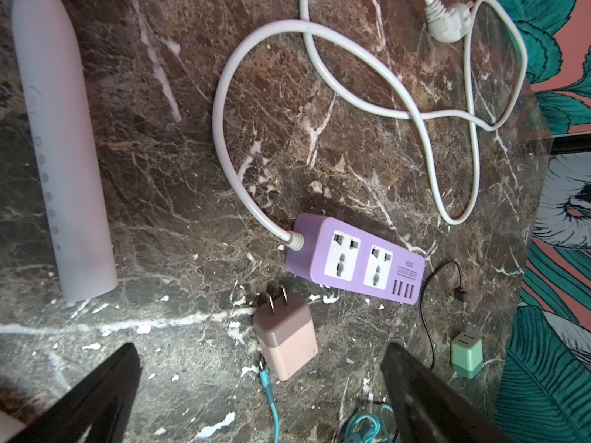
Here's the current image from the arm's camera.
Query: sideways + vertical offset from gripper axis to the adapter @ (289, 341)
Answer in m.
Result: 0.022 metres to the right / 0.072 metres down
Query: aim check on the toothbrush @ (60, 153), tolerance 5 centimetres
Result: no
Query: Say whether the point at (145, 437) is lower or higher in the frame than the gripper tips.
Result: lower
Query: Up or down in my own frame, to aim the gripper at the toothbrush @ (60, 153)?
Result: up
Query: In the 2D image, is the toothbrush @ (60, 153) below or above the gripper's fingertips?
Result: above
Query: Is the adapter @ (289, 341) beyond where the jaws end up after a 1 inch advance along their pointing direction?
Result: yes
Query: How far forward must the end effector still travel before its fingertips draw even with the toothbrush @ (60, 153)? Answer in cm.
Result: approximately 5.1 centimetres
